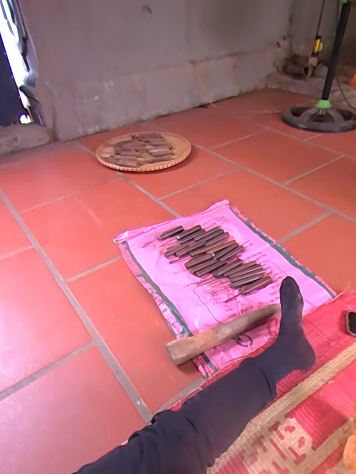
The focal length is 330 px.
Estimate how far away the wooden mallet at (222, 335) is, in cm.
85.3
